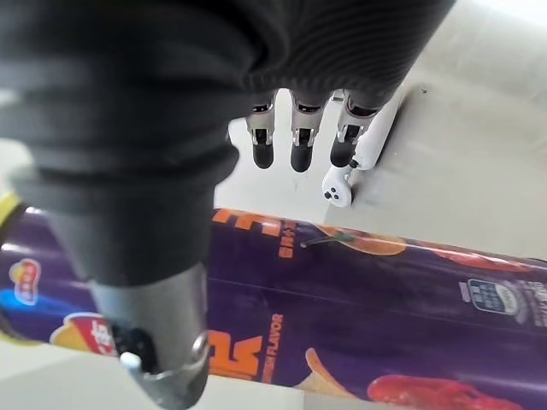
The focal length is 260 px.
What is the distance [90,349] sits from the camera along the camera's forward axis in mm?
92

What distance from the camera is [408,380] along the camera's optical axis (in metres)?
0.09

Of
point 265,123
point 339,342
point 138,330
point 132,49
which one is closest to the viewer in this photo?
point 132,49

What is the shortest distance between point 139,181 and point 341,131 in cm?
14.3

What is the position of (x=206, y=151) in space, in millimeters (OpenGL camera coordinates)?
(-13, 13, -54)

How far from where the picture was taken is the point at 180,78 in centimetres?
4.4

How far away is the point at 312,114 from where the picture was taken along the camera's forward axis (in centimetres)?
15.5

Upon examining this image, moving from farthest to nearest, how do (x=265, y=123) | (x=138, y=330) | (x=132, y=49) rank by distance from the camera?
(x=265, y=123)
(x=138, y=330)
(x=132, y=49)

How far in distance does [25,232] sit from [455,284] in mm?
149

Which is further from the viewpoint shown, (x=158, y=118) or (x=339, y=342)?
(x=339, y=342)

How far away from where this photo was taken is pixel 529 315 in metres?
0.09

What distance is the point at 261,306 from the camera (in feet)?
0.28

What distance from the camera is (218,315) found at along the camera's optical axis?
0.09 meters

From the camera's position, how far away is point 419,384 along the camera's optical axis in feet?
0.28

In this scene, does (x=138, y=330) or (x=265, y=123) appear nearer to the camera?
(x=138, y=330)

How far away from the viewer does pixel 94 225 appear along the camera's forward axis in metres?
0.05

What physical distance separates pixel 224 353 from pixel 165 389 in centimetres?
2.0

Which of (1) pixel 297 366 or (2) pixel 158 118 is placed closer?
(2) pixel 158 118

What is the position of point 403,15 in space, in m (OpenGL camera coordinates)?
(0.029, 0.042, -0.054)

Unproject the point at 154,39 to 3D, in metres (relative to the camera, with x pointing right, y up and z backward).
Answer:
(-0.017, 0.026, -0.039)

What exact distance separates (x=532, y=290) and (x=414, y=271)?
0.04 metres

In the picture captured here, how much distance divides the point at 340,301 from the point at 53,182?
8.4cm

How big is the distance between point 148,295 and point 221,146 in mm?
39
